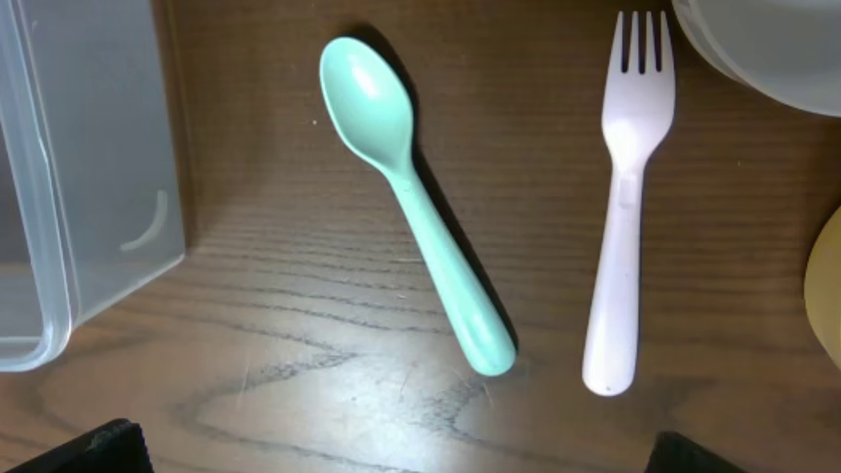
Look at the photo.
Q: Would pulling the white bowl near (x=809, y=45) to the left bring it closer to the centre of the photo?
A: yes
Q: For a narrow frame that holds only half the photo, left or right, which half should go in so the part of the white bowl near (x=809, y=45) is excluded?
A: left
